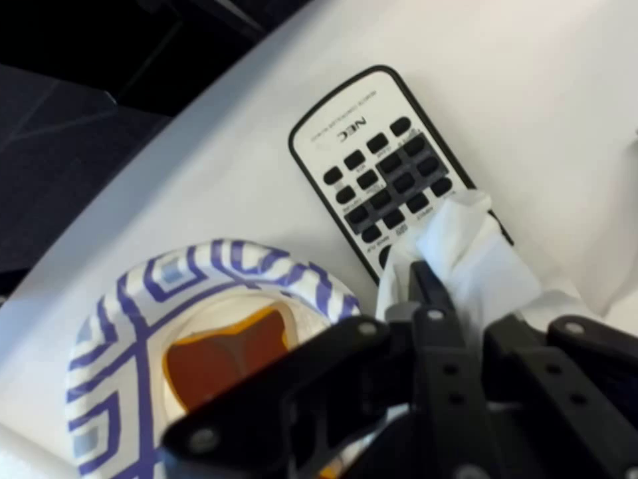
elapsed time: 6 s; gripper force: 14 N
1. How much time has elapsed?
6 seconds have elapsed.
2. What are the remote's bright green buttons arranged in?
The buttons are black, arranged in rows.
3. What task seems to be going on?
Wiping with a white cloth or tissue
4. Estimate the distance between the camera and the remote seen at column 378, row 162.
18.6 centimetres.
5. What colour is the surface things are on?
White
